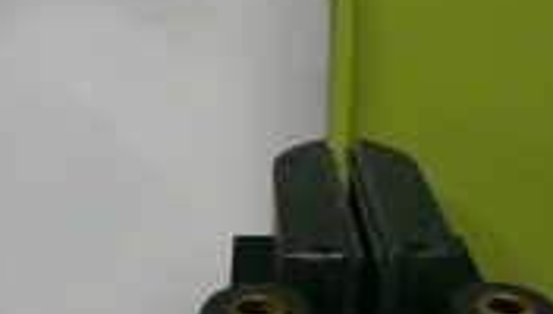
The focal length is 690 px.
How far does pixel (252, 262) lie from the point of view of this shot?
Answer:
8.6 centimetres
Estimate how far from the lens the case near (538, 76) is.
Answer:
14.3 centimetres
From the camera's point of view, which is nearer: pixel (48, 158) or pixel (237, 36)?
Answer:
pixel (48, 158)
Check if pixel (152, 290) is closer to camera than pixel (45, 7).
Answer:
yes
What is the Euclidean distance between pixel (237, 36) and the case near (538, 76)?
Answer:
9.3 centimetres
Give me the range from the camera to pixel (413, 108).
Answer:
13.2 centimetres
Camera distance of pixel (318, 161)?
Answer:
10.0 centimetres
